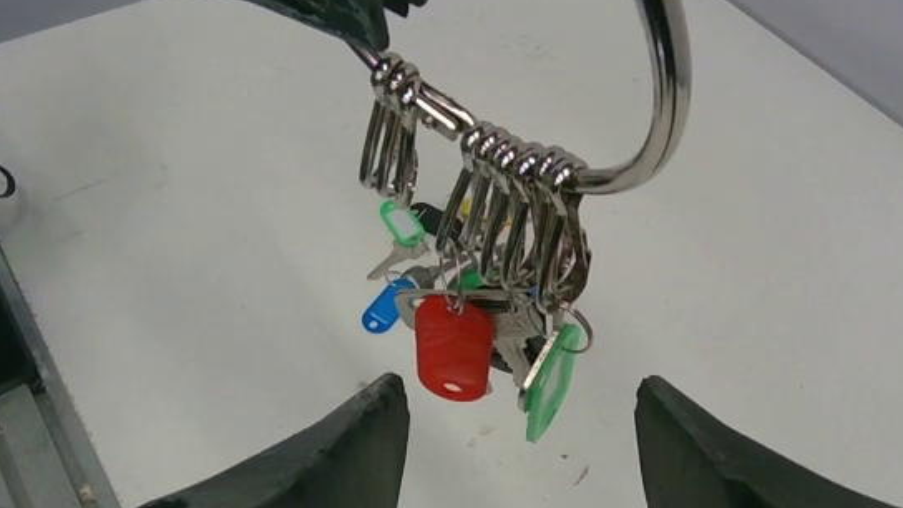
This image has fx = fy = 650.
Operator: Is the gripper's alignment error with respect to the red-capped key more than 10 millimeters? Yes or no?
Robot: Yes.
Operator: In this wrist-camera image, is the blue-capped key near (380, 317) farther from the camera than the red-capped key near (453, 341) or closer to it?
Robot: Farther.
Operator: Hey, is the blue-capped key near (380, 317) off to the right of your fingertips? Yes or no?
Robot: No.
